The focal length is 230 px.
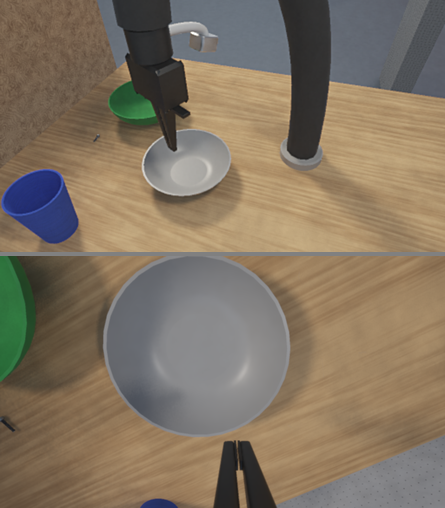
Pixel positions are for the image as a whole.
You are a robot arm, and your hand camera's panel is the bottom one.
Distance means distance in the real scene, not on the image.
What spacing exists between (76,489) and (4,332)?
214mm

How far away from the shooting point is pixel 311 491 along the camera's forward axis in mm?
633

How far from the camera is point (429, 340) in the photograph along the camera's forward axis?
270 millimetres

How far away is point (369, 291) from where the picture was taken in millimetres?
251

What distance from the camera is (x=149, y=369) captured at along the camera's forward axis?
257 millimetres

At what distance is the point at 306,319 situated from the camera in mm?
258

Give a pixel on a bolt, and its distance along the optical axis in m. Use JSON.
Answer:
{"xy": [6, 424], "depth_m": 0.280}

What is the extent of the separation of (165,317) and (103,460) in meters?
0.20

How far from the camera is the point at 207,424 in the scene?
25.8 cm

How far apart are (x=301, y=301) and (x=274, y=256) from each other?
5.3cm

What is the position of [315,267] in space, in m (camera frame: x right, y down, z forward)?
(0.096, -0.118, 0.241)

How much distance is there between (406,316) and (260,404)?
0.19m

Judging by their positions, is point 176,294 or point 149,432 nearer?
point 176,294

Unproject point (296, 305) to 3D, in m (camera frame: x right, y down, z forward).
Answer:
(0.080, -0.083, 0.253)

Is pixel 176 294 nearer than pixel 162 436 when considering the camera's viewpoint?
Yes

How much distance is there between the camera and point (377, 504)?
525 millimetres

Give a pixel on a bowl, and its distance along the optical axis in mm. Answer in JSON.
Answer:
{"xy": [196, 344], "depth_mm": 258}

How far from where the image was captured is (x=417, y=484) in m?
0.52

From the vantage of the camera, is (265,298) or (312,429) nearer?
(265,298)
